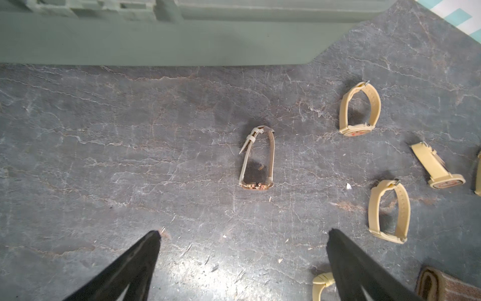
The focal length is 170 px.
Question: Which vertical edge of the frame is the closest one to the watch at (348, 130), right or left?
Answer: right

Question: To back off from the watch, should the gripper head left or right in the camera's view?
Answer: left

